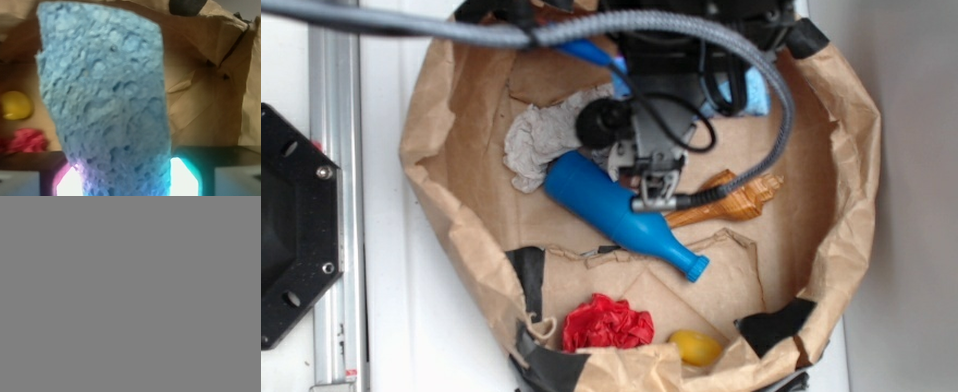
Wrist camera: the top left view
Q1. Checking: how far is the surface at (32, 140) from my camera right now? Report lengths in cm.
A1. I'd estimate 17 cm.

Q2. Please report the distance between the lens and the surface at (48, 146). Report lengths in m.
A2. It's 0.18 m away.

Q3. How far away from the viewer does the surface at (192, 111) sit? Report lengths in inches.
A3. Approximately 7 in.

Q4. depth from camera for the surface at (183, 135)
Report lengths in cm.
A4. It's roughly 18 cm from the lens.

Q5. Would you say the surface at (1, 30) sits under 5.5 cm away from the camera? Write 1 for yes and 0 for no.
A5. 0

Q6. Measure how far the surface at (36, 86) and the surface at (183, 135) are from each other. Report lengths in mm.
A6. My estimate is 179 mm.

